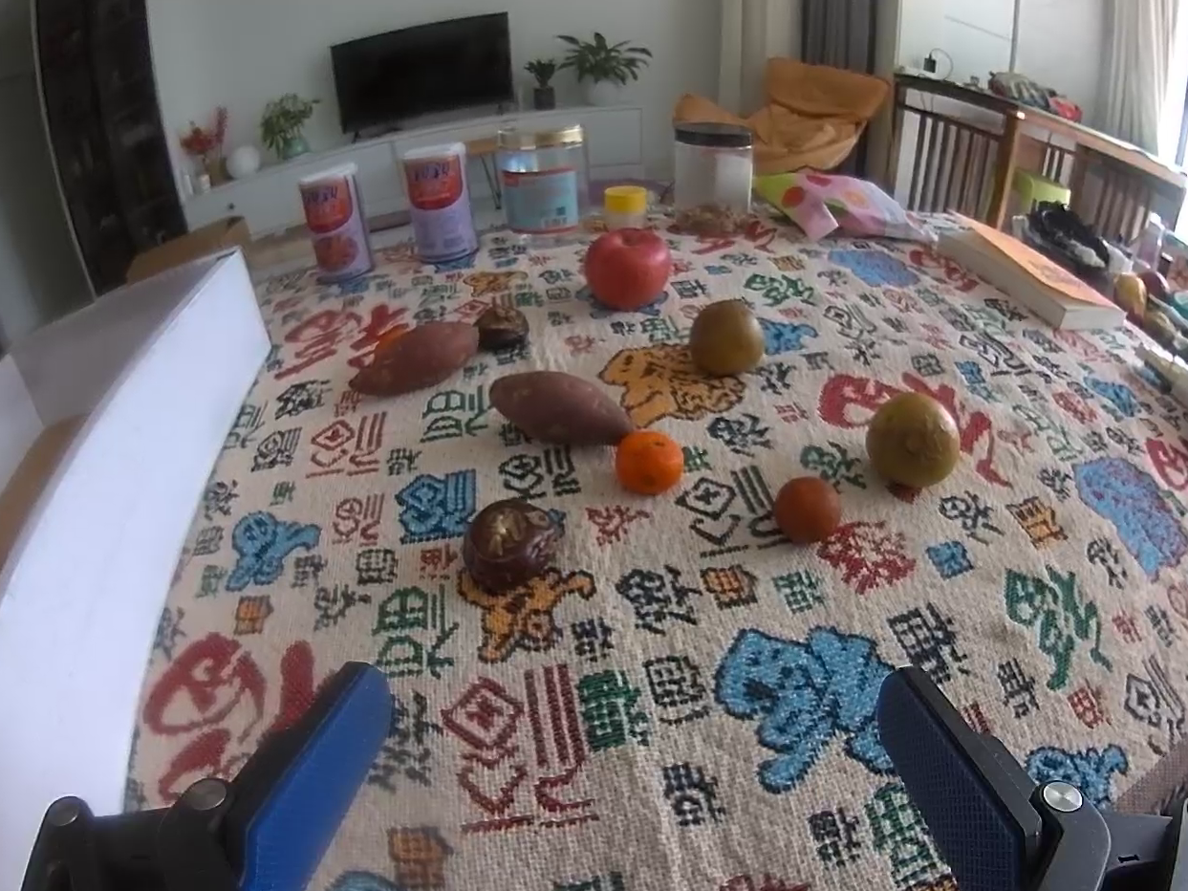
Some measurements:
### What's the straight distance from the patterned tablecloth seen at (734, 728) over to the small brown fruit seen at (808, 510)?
10 cm.

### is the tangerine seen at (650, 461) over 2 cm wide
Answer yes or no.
Yes.

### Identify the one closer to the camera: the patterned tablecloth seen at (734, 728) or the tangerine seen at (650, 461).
The patterned tablecloth.

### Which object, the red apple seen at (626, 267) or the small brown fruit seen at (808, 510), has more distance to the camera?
The red apple.

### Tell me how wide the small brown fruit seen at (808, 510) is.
3 cm.

